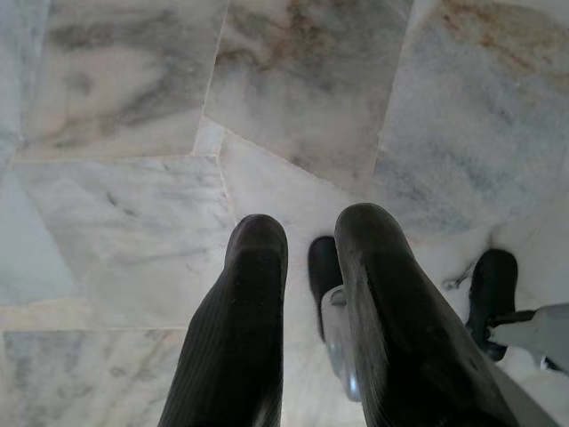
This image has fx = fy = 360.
Q: What's the depth to the point at (148, 408)? [inches] Answer in a sentence.
A: Seen from the camera, the point at (148, 408) lies at a depth of 27 inches.
Q: What's the depth to the point at (320, 266)? [inches] Answer in a sentence.
A: Seen from the camera, the point at (320, 266) lies at a depth of 24 inches.
Q: What's the depth to the point at (251, 142)? [inches] Answer in a sentence.
A: Seen from the camera, the point at (251, 142) lies at a depth of 25 inches.
Q: What's the depth to the point at (514, 291)? [inches] Answer in a sentence.
A: Seen from the camera, the point at (514, 291) lies at a depth of 24 inches.
Q: What's the depth to the point at (46, 279)? [inches] Answer in a sentence.
A: Seen from the camera, the point at (46, 279) lies at a depth of 26 inches.
Q: What's the depth to the point at (163, 91)? [inches] Answer in a sentence.
A: Seen from the camera, the point at (163, 91) lies at a depth of 25 inches.
